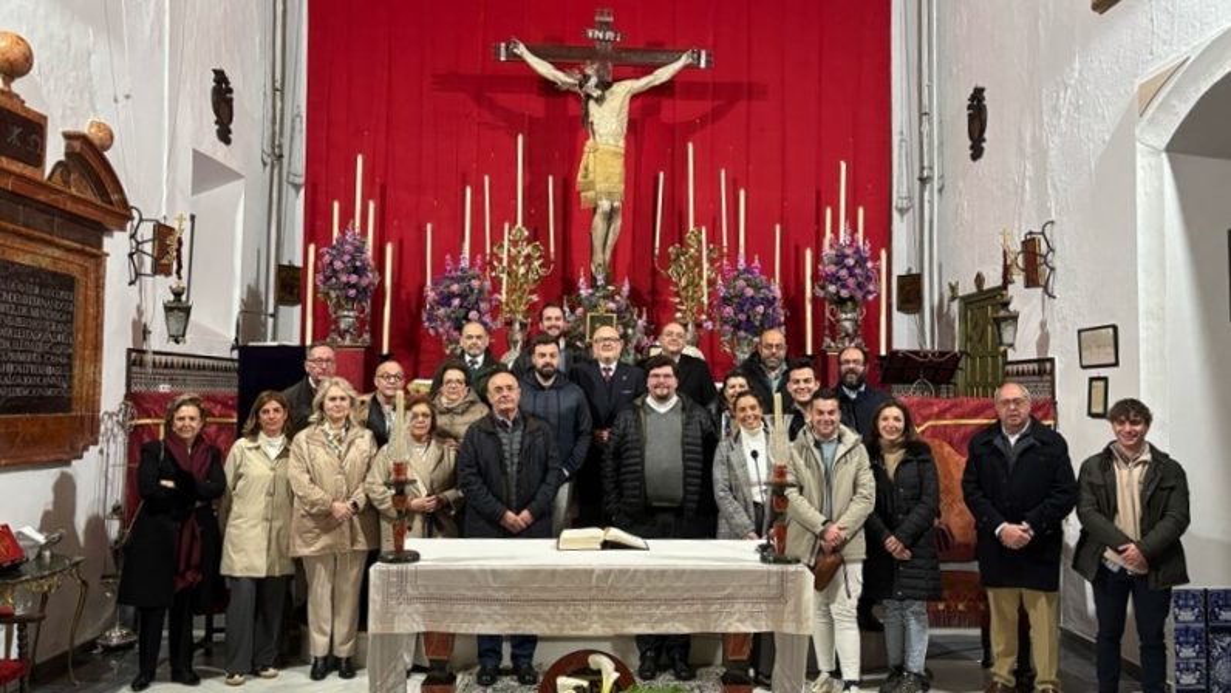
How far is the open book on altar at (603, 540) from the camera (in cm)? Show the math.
Endpoints: (556, 540), (646, 540)
Physical size ≈ 33.7 cm
Apparent size = 646 − 556 = 90 px
Focal length ≈ 1040 px
Depth = focal length × physical size ÷ apparent size = 1040 × 33.7 ÷ 90 = 389.4 cm
